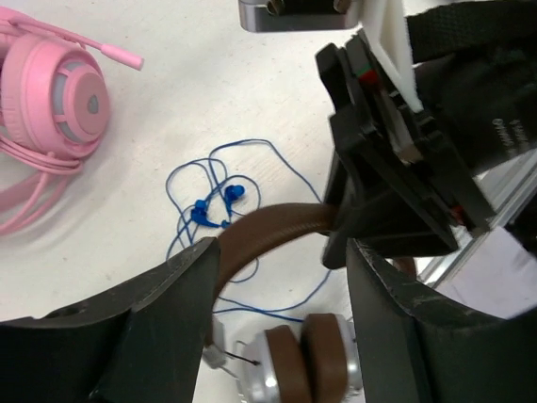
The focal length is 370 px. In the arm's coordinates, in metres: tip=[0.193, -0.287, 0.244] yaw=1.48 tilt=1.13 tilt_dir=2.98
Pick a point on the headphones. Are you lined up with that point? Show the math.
Headphones: at (55, 109)
Where the gripper would land if lowered straight down: (257, 275)
Offset right in the picture ≈ -0.170 m
Offset up in the picture ≈ 0.123 m
Picture right, in the arm's axes = (cos(yaw), sin(yaw)) = (cos(1.48), sin(1.48)) = (0.091, 0.996)
Picture up, in the arm's axes = (-sin(yaw), cos(yaw)) = (-0.996, 0.091)
Move = offset right × picture right + offset up × picture up = -0.170 × (0.091, 0.996) + 0.123 × (-0.996, 0.091) = (-0.138, -0.158) m
Target = tip + move = (0.193, -0.287) + (-0.138, -0.158) = (0.055, -0.445) m
Distance to move = √((-0.138)² + (-0.158)²) = 0.210 m
Lined up (within 0.02 m)? 0.210 ≥ 0.02, so no
